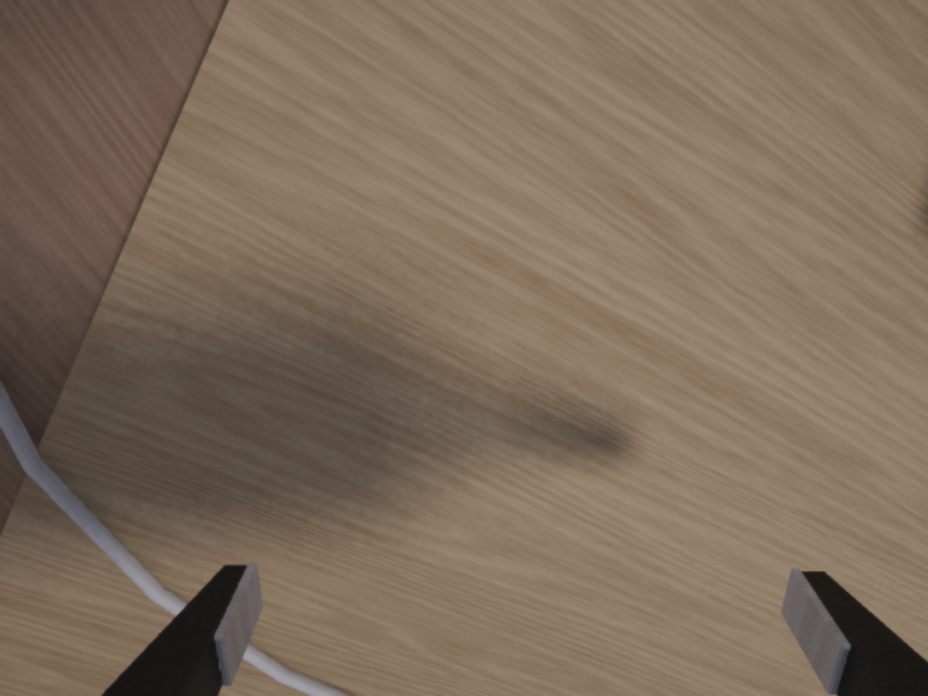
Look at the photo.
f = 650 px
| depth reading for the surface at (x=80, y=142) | 0.133m |
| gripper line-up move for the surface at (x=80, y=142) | left by 0.090m / up by 0.083m |
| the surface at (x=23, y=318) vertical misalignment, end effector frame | up by 0.045m |
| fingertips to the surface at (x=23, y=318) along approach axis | 0.033m |
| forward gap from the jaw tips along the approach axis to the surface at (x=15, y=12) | 0.032m |
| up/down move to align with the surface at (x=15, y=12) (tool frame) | up by 0.106m |
